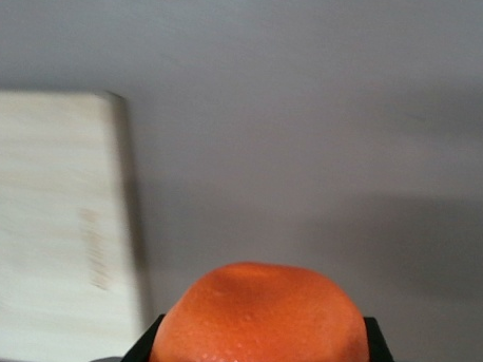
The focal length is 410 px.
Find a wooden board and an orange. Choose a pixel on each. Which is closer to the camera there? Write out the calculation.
Wooden board: pixel (49, 283), depth ≈ 33.2 cm
Orange: pixel (259, 359), depth ≈ 11.0 cm
Depths: 11.0 < 33.2
Closer to the camera: orange
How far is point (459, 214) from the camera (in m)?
0.28
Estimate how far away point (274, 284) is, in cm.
13.3
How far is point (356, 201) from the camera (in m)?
0.29
